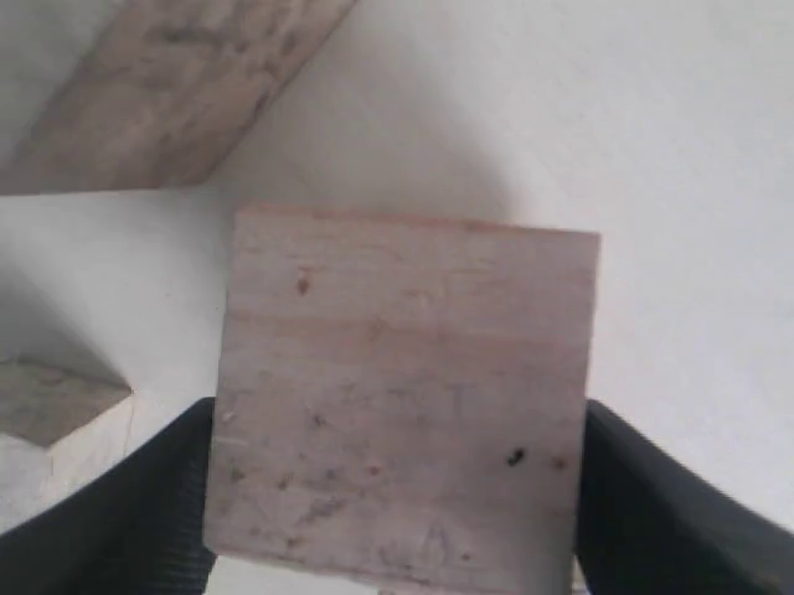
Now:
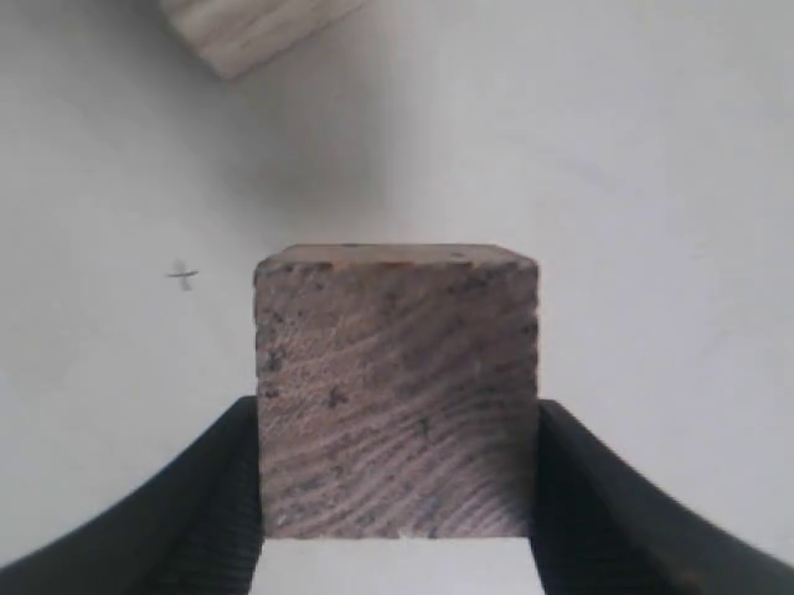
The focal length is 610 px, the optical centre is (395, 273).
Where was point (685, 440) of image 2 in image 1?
out of view
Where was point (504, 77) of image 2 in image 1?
[667, 233]
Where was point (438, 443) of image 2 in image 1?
moved
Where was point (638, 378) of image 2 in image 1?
out of view
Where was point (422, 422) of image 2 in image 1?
moved
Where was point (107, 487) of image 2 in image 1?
out of view
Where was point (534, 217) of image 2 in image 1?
[743, 372]
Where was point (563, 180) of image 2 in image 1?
[771, 324]
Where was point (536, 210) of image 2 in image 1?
[744, 364]
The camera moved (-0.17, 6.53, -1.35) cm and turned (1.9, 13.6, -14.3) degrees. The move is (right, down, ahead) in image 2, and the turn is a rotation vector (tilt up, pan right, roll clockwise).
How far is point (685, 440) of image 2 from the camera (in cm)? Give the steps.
Match in image 1: out of view, so can't triangulate
Depth by eye ≈ 20.7 cm
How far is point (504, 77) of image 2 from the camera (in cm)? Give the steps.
Match in image 1: (667, 233)
Lens distortion: small
Corrected for the turn = (667, 233) rotated by (-1.9, -13.6, 14.3) degrees = (508, 302)
Disparity in y = 302 − 77 = 225 px
Pixels from centre = 302 − 273 = 29 px
Depth = (focal length × move down − pixels from centre × move ahead) / disparity = (610 × 6.53 − 29 × (-1.35)) / 225 = (3983.3 − (-39.15)) / 225 = 4022.45 / 225 = 17.9 cm
